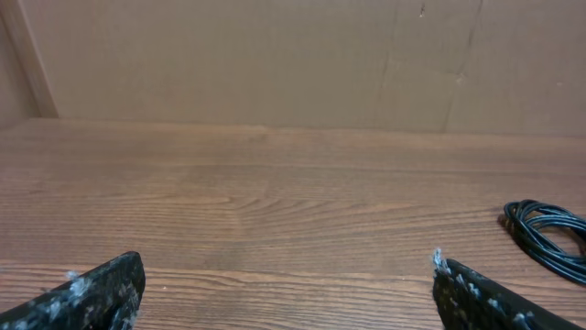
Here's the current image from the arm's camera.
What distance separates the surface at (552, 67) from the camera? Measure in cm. roughly 55.9 centimetres
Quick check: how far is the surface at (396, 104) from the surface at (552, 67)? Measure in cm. roughly 29.3 centimetres
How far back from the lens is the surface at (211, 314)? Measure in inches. roughly 10.1 inches
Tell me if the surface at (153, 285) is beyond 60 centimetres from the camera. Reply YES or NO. NO
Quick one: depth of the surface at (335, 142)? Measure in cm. roughly 55.6 centimetres
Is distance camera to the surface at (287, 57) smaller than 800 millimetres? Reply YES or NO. YES
